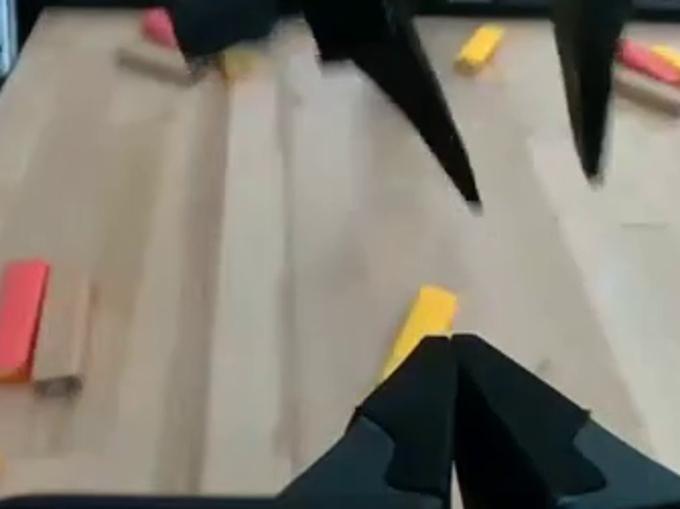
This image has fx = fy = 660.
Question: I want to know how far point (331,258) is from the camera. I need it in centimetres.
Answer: The camera is 42.6 centimetres from point (331,258).

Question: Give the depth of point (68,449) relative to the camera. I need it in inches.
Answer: I'd estimate 13.1 inches.

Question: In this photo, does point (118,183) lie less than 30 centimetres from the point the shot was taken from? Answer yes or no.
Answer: No

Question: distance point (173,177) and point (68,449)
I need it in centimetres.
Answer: Straight line: 20.8 centimetres.

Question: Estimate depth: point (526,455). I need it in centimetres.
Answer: Its depth is about 6.4 centimetres.

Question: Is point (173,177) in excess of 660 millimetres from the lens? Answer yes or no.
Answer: No

